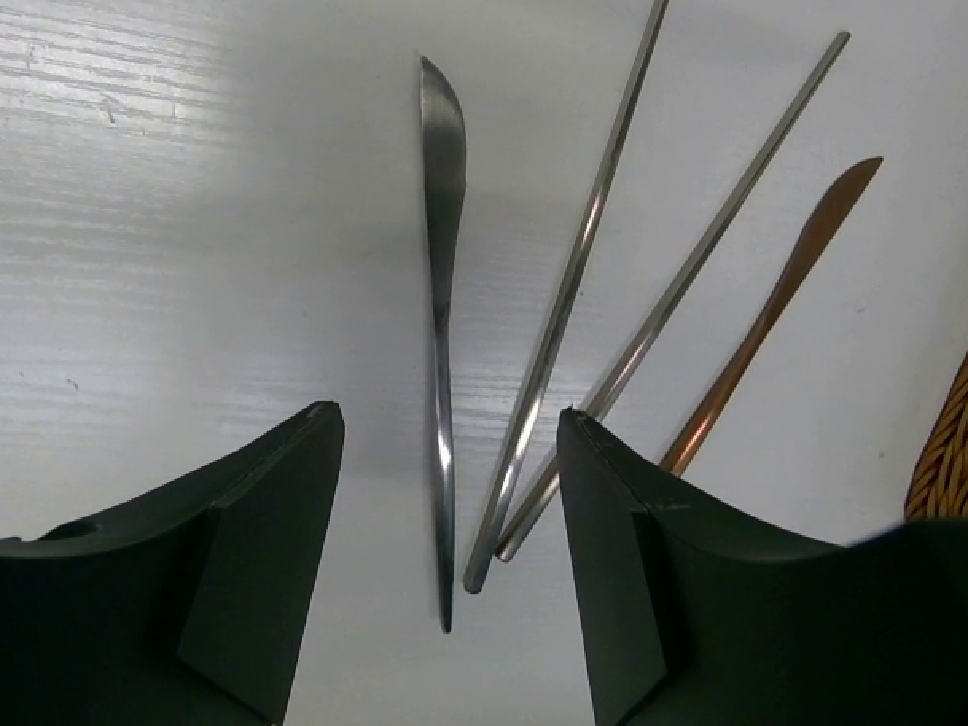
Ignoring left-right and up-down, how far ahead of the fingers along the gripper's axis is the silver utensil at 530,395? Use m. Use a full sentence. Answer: The axial distance from the jaws to the silver utensil at 530,395 is 0.053 metres.
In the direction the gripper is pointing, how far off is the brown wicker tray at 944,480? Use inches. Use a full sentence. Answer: Depth-wise, along the approach, the brown wicker tray at 944,480 lies in front of the fingers by 2.5 inches.
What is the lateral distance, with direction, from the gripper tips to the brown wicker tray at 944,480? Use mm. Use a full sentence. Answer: Compared with the fingertips, the brown wicker tray at 944,480 sits off to the side by 238 millimetres right.
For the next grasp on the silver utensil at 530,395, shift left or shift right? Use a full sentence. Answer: With respect to the fingers, the silver utensil at 530,395 is located on the right.
